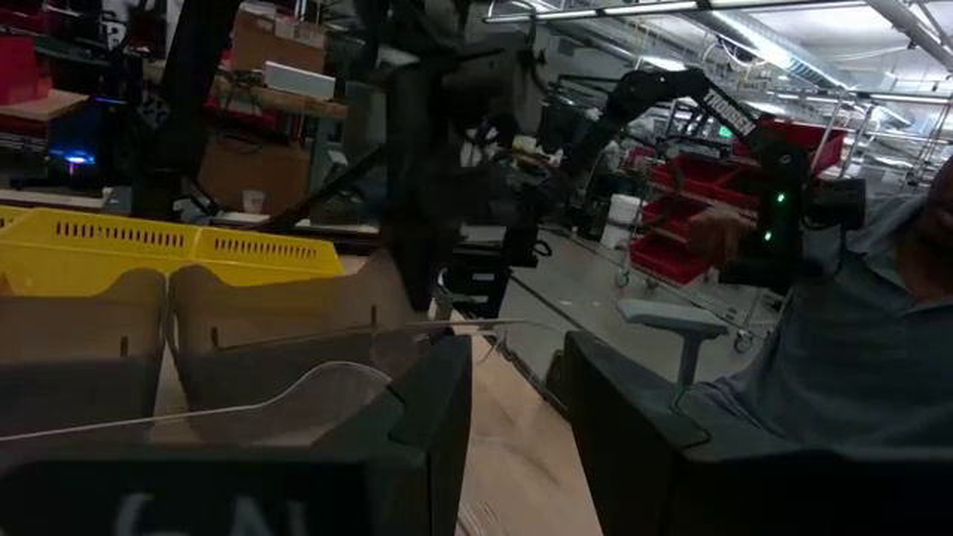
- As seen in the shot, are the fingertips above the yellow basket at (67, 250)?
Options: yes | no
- no
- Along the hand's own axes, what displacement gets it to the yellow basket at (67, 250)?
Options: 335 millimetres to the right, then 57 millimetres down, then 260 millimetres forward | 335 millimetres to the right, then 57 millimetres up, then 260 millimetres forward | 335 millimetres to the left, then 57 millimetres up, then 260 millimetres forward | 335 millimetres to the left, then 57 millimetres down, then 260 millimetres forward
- 335 millimetres to the left, then 57 millimetres down, then 260 millimetres forward
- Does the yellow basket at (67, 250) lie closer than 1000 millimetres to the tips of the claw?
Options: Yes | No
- Yes
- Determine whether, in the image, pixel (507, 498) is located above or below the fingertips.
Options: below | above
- below
